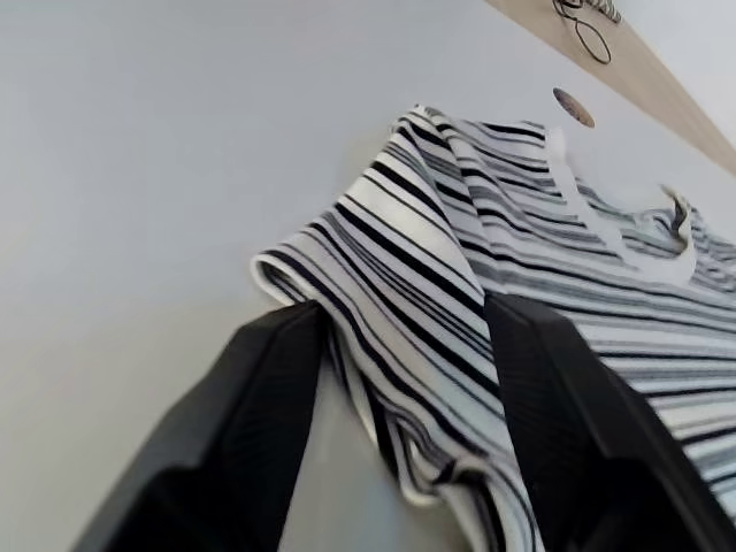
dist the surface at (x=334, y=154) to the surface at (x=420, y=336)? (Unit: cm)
Somewhere around 9 cm.

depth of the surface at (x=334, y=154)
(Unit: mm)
146 mm from the camera.

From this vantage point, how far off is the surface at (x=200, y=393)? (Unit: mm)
Roughly 59 mm.

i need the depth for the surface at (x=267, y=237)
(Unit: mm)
The camera is 112 mm from the surface at (x=267, y=237).

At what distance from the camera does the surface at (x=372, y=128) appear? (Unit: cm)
Looks like 17 cm.

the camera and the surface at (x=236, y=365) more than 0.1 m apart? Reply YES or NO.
NO

